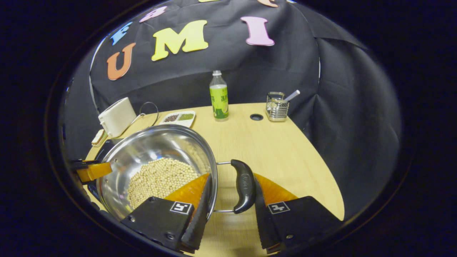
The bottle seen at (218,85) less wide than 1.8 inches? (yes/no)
No.
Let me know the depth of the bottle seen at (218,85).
14.3 inches.
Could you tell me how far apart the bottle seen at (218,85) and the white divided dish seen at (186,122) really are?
8.2 inches.
